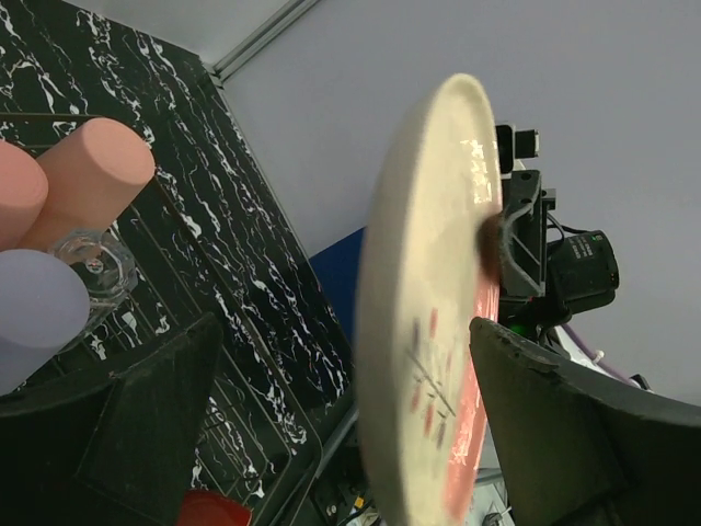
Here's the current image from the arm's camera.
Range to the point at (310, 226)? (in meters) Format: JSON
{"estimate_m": 0.929}

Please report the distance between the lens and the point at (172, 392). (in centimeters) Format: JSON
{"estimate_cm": 10.6}

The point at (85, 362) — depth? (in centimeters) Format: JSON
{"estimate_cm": 39.7}

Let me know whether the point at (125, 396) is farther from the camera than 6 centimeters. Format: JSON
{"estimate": true}

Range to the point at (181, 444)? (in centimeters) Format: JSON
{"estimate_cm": 11.3}

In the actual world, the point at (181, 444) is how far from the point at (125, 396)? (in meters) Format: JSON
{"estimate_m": 0.037}

